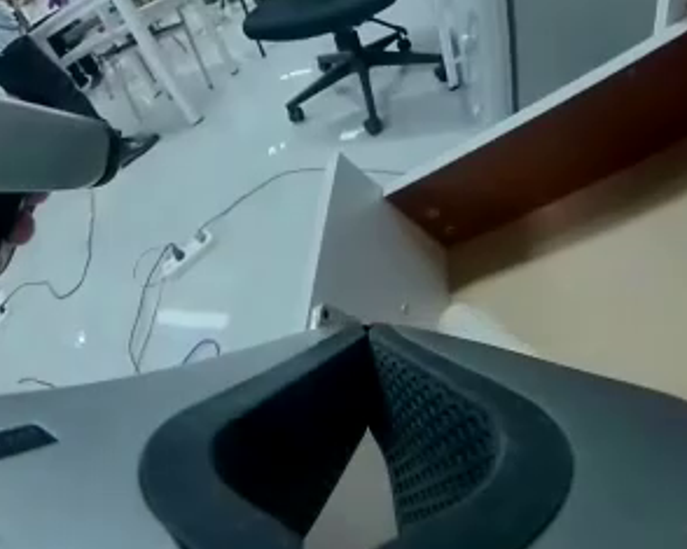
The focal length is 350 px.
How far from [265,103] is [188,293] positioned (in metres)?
0.924

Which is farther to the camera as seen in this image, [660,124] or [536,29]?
[536,29]

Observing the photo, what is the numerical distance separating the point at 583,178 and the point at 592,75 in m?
0.093

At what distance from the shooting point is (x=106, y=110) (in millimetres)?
2093

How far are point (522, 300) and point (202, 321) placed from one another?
0.877m

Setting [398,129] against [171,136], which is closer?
[398,129]

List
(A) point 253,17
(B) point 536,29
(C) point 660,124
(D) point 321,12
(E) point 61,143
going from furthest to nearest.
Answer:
(A) point 253,17, (D) point 321,12, (B) point 536,29, (C) point 660,124, (E) point 61,143

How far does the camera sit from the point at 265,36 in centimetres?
87.7

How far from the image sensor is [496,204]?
0.281 metres

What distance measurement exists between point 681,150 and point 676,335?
141 mm

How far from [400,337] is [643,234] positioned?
8.72 inches

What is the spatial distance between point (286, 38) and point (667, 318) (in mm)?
1065

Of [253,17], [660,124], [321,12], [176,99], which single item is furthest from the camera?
[176,99]

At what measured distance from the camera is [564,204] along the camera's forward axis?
0.262 meters

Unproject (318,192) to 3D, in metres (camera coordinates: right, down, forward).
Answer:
(-0.078, -0.245, 1.065)

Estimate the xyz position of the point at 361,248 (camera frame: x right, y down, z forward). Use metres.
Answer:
(0.012, -0.018, 0.253)

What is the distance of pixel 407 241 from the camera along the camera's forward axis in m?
0.299

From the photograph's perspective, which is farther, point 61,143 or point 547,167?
point 547,167

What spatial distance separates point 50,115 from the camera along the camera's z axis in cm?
9.0

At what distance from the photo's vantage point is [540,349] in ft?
0.806

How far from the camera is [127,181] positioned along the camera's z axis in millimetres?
1470

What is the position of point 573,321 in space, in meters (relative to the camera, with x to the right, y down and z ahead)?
(0.162, 0.043, 0.234)

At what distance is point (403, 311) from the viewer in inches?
10.42
